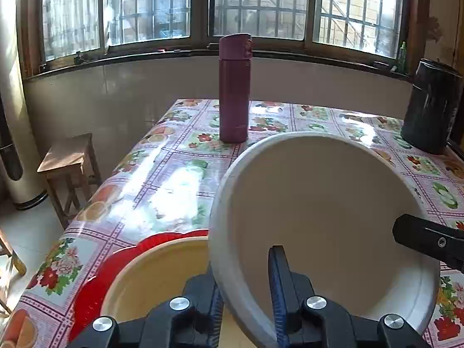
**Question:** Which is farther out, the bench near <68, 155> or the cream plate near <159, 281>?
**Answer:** bench

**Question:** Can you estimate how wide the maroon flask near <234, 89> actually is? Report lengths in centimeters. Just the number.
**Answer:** 6.2

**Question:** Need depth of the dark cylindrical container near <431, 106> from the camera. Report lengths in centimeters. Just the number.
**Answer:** 52.4

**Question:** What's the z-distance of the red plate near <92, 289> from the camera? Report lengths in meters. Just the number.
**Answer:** 0.195

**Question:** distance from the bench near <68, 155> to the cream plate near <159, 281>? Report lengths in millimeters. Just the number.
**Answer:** 1218

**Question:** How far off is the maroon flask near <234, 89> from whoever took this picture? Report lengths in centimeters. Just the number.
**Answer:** 47.8

